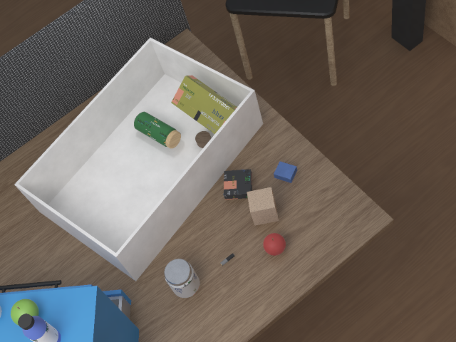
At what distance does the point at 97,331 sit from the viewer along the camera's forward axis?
5.089 feet

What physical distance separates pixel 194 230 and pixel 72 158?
0.442 meters

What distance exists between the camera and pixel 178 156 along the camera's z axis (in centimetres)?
210.2

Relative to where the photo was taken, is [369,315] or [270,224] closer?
[270,224]

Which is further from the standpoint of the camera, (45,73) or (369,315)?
(369,315)

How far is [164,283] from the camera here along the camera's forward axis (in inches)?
75.07

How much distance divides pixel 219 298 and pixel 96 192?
518 millimetres

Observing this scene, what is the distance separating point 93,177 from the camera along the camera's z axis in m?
2.120

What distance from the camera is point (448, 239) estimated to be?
260.5 centimetres

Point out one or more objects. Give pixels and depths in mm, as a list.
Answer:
- jar (157, 130): 2091 mm

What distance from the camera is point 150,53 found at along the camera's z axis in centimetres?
216.0

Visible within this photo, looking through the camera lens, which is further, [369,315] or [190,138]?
[369,315]

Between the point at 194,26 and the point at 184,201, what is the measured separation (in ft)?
5.370

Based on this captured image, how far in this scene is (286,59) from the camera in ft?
10.391

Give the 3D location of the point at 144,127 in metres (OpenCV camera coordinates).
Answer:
(-0.253, -0.132, 2.113)

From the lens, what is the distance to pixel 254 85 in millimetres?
3127

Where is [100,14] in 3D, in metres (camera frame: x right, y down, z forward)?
(-0.378, -0.465, 2.085)

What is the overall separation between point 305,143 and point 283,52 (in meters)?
1.235
